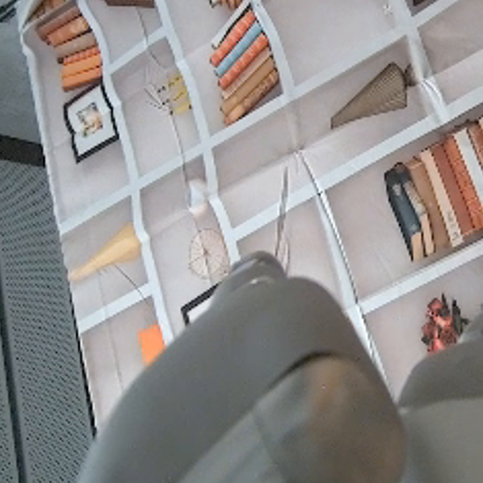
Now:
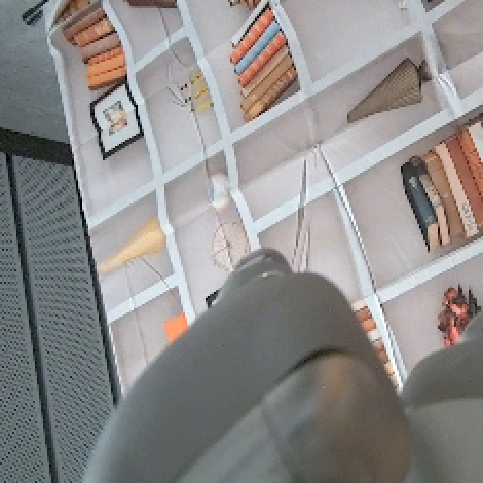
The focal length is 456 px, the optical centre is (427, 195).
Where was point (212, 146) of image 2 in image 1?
[191, 151]
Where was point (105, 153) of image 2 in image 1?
[79, 156]
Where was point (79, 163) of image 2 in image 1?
[51, 166]
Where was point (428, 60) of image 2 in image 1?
[413, 65]
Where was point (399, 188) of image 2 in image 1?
[383, 195]
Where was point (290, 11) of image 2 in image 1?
[273, 12]
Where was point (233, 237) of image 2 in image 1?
[210, 245]
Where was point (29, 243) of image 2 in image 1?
[2, 248]
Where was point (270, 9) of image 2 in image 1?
[252, 10]
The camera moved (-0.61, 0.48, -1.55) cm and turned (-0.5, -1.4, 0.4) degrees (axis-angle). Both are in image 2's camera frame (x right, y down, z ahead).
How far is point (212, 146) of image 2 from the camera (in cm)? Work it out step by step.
Match in image 1: (191, 151)
Lens distortion: small
With the camera's turn undone = (191, 151) rotated by (0.5, 1.4, -0.4) degrees = (204, 149)
Disparity in x = 204 - 212 = -8 px, too small to triangulate
Depth: about 73.2 cm
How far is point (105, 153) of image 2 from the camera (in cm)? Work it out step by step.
Match in image 1: (79, 156)
Lens distortion: small
With the camera's turn undone = (79, 156) rotated by (0.5, 1.4, -0.4) degrees = (96, 155)
Disparity in x = 96 - 105 = -9 px, too small to triangulate
Depth: about 79.1 cm
